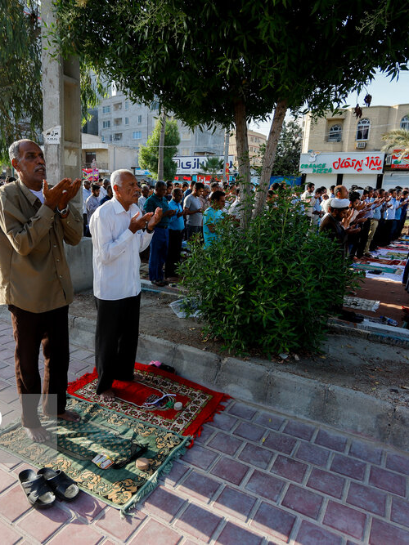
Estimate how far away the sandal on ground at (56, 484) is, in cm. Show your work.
Edges: (40, 468), (75, 497)
Actual size ≈ 29.9 cm
Size in pixels = √((75 − 40)² + (497 − 468)²) = 45 px
Focal length ≈ 390 px
Depth = focal length × actual size / size in pixels = 390 × 29.9 / 45 = 259.1 cm
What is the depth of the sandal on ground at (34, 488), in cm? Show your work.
Edges: (23, 470), (48, 507)
Actual size ≈ 29.0 cm
Size in pixels = √((48 − 23)² + (507 − 470)²) = 45 px
Depth = focal length × actual size / size in pixels = 390 × 29.0 / 45 = 251.3 cm
